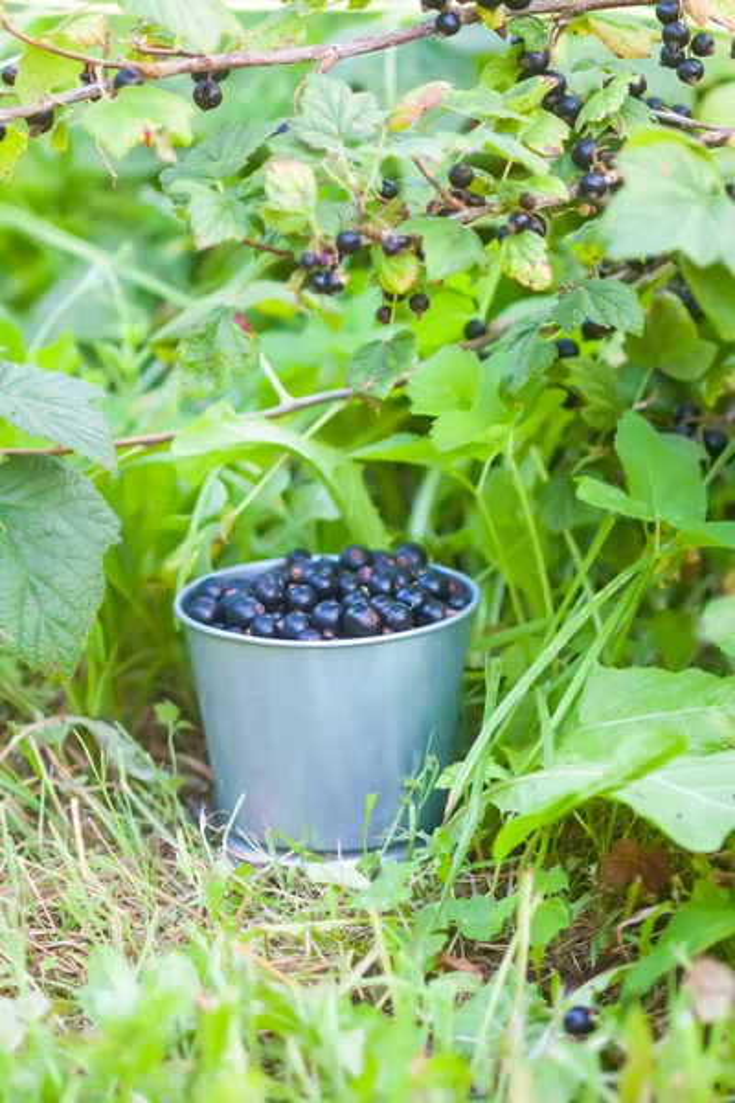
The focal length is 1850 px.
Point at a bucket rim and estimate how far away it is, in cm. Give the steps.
Pixel: (316, 644)
Edges: (173, 607), (471, 614)
Apparent size = √((471 − 173)² + (614 − 607)²) = 298 px
Real size ≈ 10.5 cm
Depth = focal length × real size / apparent size = 1850 × 10.5 / 298 = 65.2 cm
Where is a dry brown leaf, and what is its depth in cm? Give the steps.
Pixel: (634, 866)
Edges: (601, 864), (667, 870)
Apparent size = √((667 − 601)² + (870 − 864)²) = 66 px
Real size ≈ 2.1 cm
Depth = focal length × real size / apparent size = 1850 × 2.1 / 66 = 58.9 cm
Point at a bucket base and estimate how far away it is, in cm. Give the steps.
Pixel: (311, 859)
Edges: (225, 852), (419, 848)
Apparent size = √((419 − 225)² + (852 − 848)²) = 194 px
Real size ≈ 6.9 cm
Depth = focal length × real size / apparent size = 1850 × 6.9 / 194 = 65.8 cm
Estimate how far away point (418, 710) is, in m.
0.653
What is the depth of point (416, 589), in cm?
66.4
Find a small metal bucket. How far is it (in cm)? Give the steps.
Pixel: (326, 728)
Edges: (208, 743), (458, 710)
Apparent size = √((458 − 208)² + (743 − 710)²) = 252 px
Real size ≈ 8.8 cm
Depth = focal length × real size / apparent size = 1850 × 8.8 / 252 = 64.6 cm
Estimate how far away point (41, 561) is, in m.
0.643
